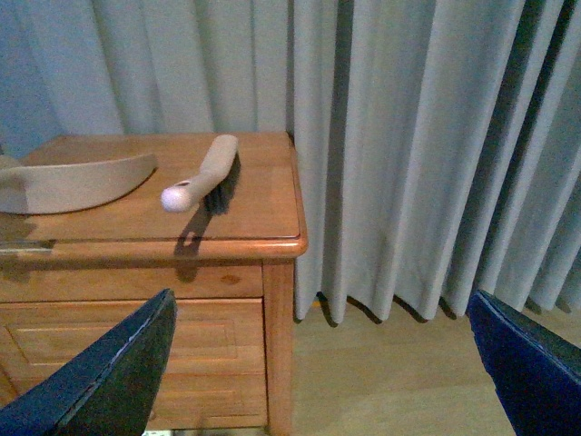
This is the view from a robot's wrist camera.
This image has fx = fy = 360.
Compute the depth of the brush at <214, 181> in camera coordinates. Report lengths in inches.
15.9
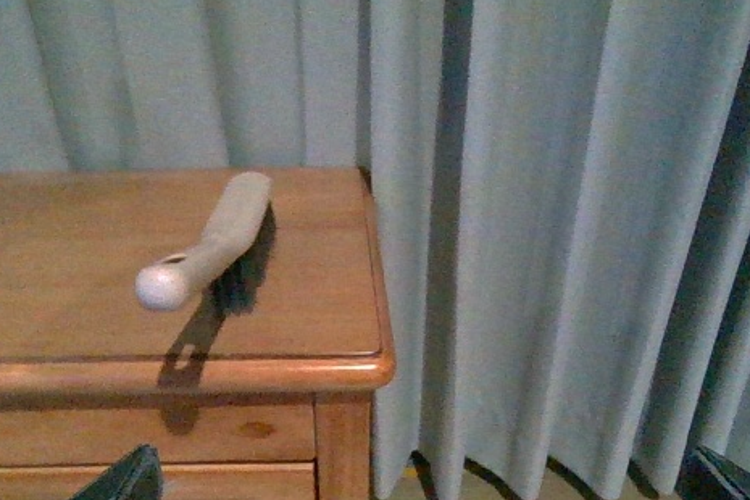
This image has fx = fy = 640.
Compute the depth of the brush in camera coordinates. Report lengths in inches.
15.6
